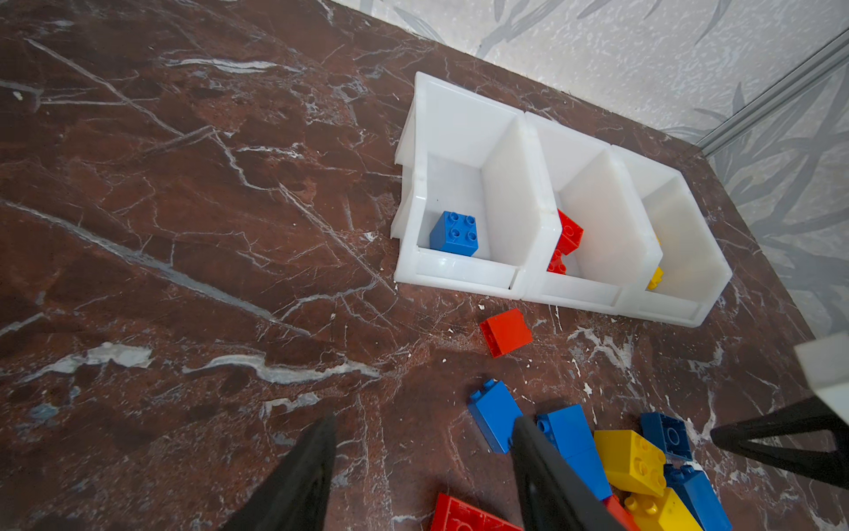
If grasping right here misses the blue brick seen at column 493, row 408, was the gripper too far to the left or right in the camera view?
left
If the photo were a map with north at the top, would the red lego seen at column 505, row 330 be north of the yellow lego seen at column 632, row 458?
yes
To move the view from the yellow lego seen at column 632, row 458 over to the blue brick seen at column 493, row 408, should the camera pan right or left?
left
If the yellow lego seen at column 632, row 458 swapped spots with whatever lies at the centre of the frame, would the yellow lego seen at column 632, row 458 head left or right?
left
